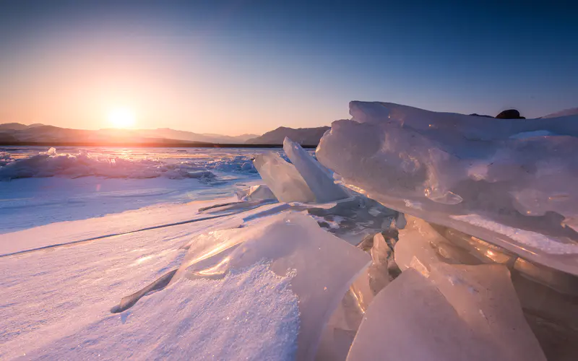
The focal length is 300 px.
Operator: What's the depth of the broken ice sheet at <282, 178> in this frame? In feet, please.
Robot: Approximately 8.2 feet
